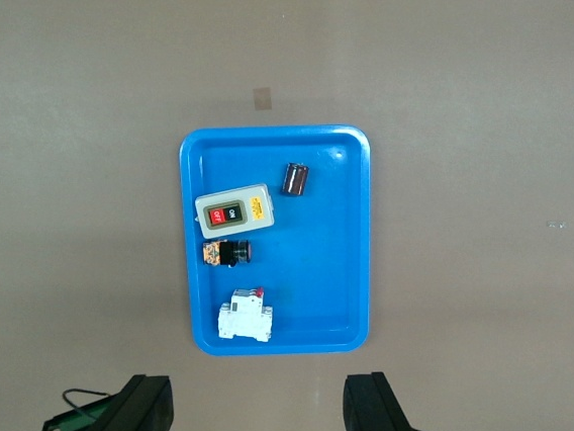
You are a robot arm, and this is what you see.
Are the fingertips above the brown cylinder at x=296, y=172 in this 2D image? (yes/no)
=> No.
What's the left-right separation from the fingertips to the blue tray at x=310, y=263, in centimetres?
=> Roughly 5.1 centimetres right.
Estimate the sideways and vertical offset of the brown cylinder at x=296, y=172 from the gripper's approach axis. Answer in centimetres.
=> You'd move 2.8 centimetres right and 13.2 centimetres up.
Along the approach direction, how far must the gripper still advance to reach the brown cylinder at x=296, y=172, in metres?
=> Roughly 0.392 metres.
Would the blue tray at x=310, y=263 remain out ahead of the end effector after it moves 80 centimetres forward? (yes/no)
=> no
